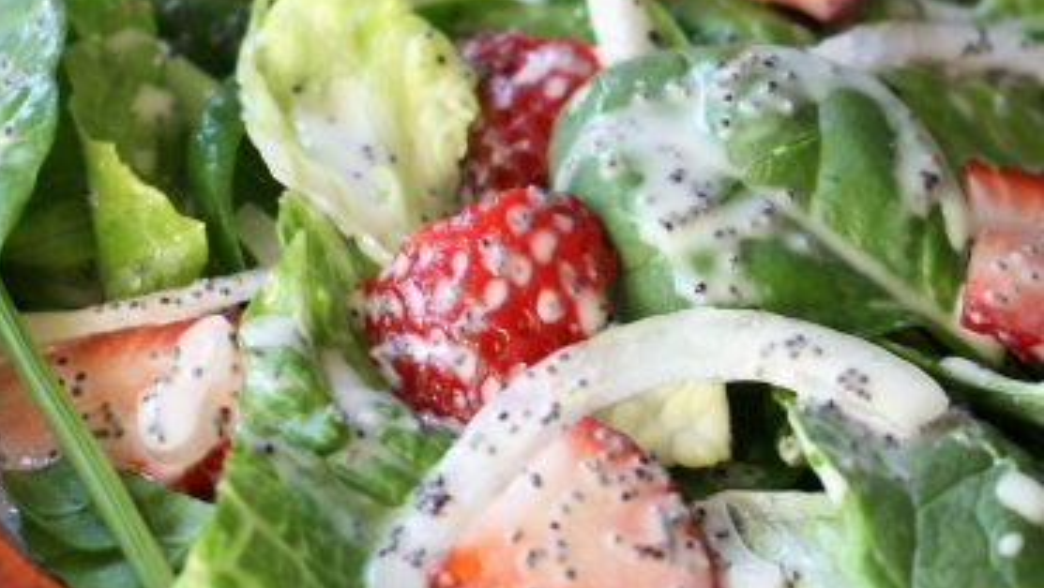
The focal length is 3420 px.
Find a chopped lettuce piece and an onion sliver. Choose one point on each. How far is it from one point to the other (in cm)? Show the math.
Chopped lettuce piece: at (299, 490), depth ≈ 34.3 cm
Onion sliver: at (586, 395), depth ≈ 35.1 cm
Gap in the image plane ≈ 3.1 cm
Depth gap = 35.1 - 34.3 = 0.8 cm
Straight-line distance = √(gap in the image plane² + depth gap²) = √(3.1² + 0.8²) = 3.2 cm
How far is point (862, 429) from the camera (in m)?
0.350
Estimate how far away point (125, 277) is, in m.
0.378
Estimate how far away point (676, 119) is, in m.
0.371
